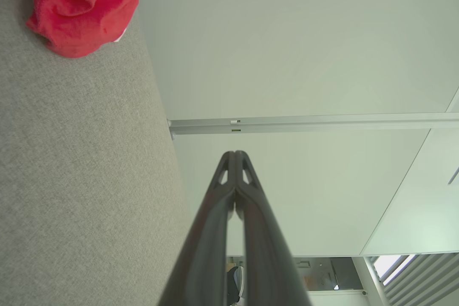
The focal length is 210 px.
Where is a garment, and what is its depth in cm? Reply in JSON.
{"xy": [79, 23], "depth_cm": 14.0}
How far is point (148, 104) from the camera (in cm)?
30.5
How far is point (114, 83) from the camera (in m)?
0.22
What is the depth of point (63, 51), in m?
0.14
